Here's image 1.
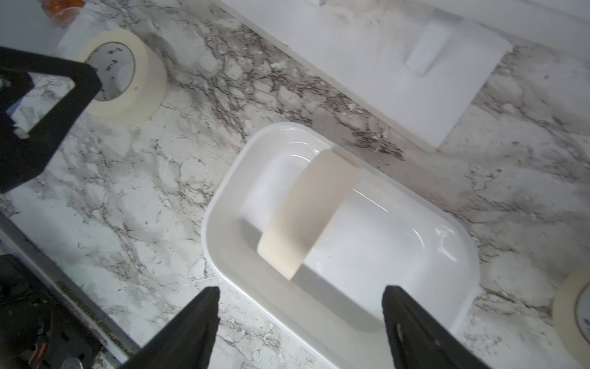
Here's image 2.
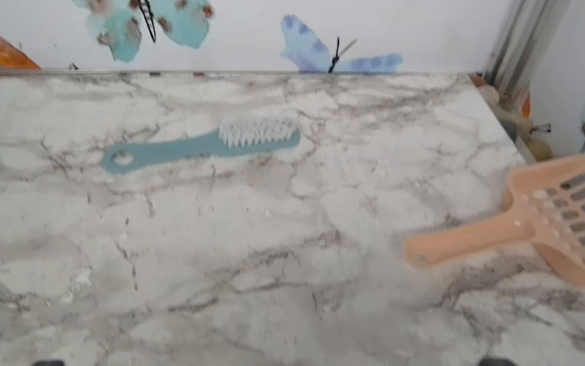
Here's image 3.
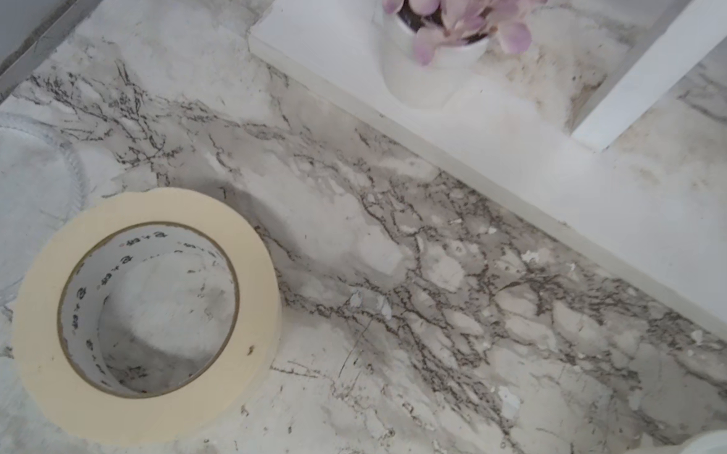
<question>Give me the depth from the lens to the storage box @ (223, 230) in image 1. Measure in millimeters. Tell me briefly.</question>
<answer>Roughly 238 mm.</answer>
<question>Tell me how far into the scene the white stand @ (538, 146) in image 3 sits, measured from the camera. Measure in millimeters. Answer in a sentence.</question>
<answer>It's roughly 287 mm from the lens.</answer>
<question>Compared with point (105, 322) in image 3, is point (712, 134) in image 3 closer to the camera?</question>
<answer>no</answer>
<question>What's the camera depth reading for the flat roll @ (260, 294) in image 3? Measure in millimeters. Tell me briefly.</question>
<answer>204 mm or so.</answer>
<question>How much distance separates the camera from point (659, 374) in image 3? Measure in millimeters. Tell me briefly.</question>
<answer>254 mm, roughly.</answer>
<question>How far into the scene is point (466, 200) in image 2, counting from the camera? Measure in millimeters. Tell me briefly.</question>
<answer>Maybe 349 mm.</answer>
